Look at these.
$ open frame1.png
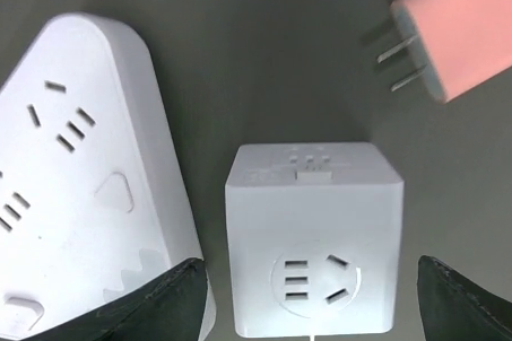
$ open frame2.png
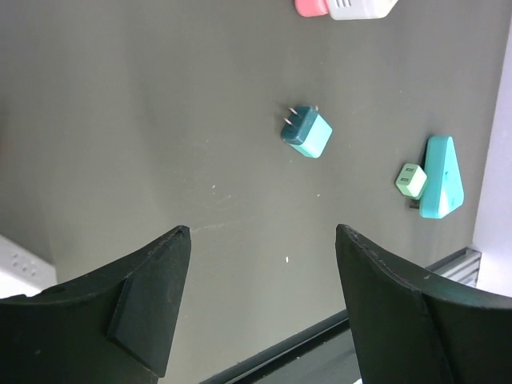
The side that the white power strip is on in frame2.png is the left.
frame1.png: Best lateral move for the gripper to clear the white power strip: right.
